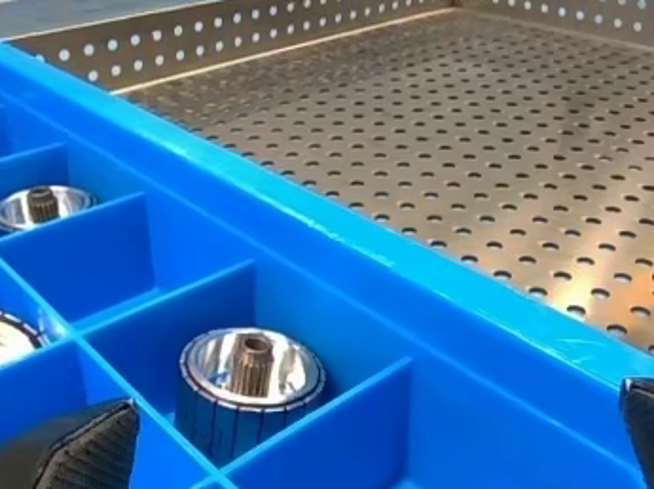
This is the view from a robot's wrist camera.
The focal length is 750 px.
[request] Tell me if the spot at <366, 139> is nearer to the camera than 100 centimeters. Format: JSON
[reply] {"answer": true}
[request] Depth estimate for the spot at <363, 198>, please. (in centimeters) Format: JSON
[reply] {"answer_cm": 34.5}
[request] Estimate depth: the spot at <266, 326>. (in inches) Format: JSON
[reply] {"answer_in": 7.9}
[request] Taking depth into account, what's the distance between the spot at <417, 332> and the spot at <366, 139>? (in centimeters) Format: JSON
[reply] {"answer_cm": 26.0}
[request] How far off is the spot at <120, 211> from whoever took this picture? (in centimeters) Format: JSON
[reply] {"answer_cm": 22.9}
